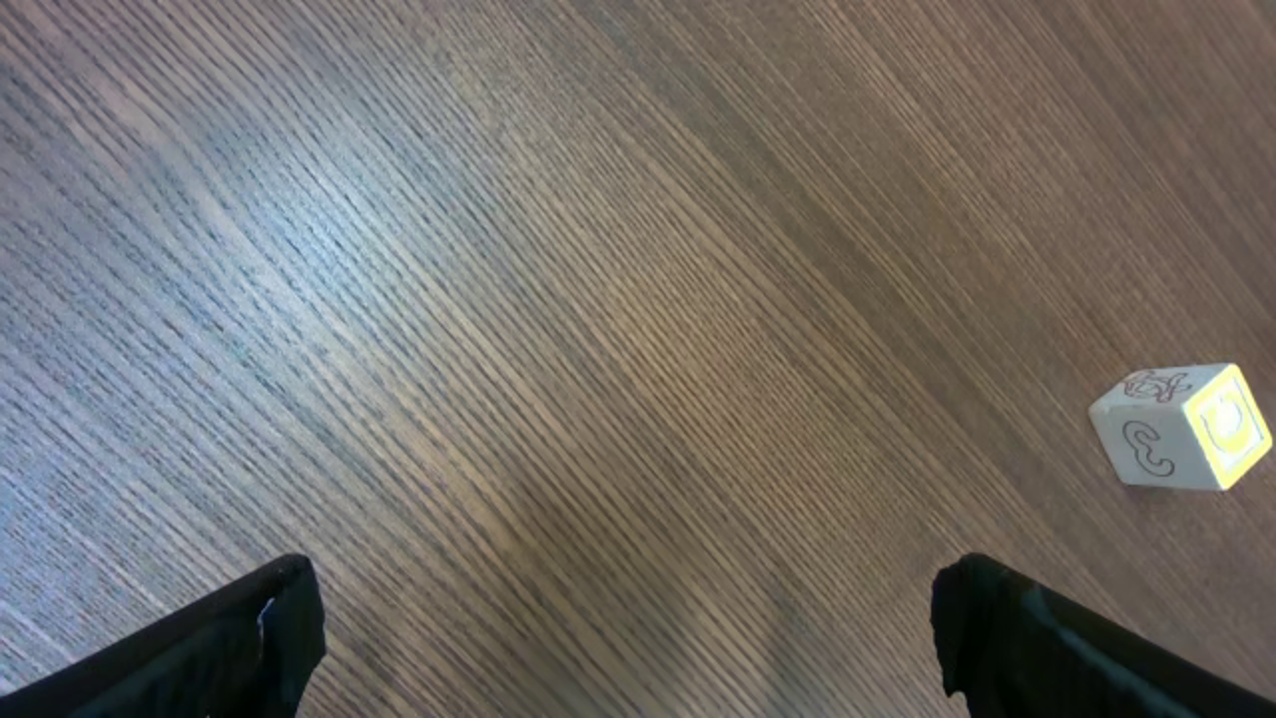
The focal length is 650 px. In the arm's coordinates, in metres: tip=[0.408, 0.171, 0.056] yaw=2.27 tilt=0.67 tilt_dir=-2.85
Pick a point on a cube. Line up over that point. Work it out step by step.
Cube: pixel (1185, 437)
Going straight down, the gripper lands at: (551, 534)
Gap right in the image ≈ 0.189 m
Gap up in the image ≈ 0.027 m
Image right, in the arm's axes = (cos(yaw), sin(yaw)) = (cos(2.27), sin(2.27)) = (-0.644, 0.765)
Image up, in the arm's axes = (-sin(yaw), cos(yaw)) = (-0.765, -0.644)
Move = gap right × image right + gap up × image up = 0.189 × (-0.644, 0.765) + 0.027 × (-0.765, -0.644) = (-0.142, 0.127) m
New position = tip + move = (0.408, 0.171) + (-0.142, 0.127) = (0.266, 0.298) m
Length of the move = √((-0.142)² + 0.127²) = 0.191 m
Lined up already (within 0.02 m)? 0.191 ≥ 0.02, so no
